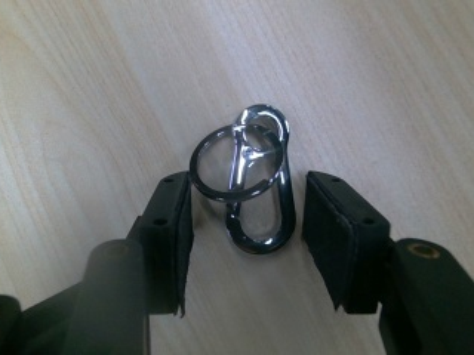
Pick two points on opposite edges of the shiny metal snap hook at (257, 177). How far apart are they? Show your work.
Physical size ≈ 4.1 cm
Edge pixels: (223, 127), (293, 229)
Apparent size = √((293 - 223)² + (229 - 127)²) = 124 px
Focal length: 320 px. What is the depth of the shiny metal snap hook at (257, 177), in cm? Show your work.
Distance from the camera = focal length × physical size / apparent size = 320 × 4.1 / 124 = 10.6 cm
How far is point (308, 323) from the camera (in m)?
0.11
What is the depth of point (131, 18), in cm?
11.3
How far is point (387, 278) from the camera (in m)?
0.07
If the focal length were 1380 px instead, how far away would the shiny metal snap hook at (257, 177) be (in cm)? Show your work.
Distance from the camera = focal length × physical size / apparent size = 1380 × 4.1 / 124 = 45.6 cm
